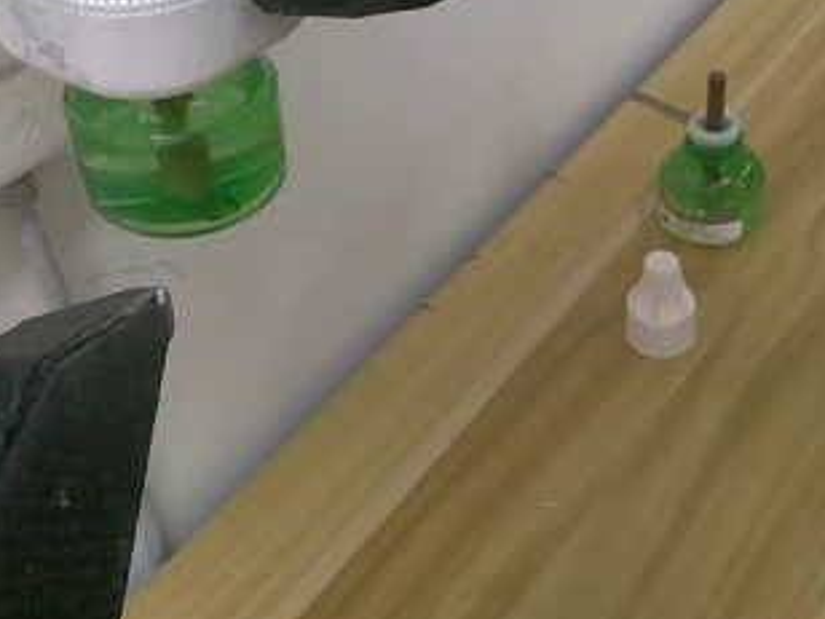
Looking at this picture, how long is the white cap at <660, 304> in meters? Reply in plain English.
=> About 0.041m.
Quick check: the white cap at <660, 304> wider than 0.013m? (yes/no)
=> yes
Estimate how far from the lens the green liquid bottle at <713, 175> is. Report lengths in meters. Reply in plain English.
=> It's roughly 0.427m from the lens.
